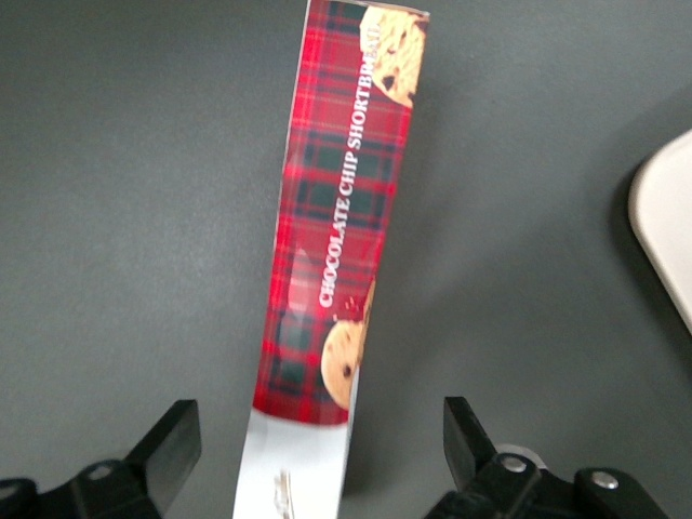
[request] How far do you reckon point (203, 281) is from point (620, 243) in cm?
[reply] Straight line: 22.9 cm.
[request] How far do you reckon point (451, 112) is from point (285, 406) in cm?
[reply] Straight line: 16.8 cm.
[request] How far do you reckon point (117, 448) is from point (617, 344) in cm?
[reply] Straight line: 29.2 cm.
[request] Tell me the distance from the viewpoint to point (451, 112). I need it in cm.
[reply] It's roughly 22.1 cm from the lens.
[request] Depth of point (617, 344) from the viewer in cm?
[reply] Point (617, 344) sits about 23.4 cm away.
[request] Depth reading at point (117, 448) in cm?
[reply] The camera is 24.1 cm from point (117, 448).
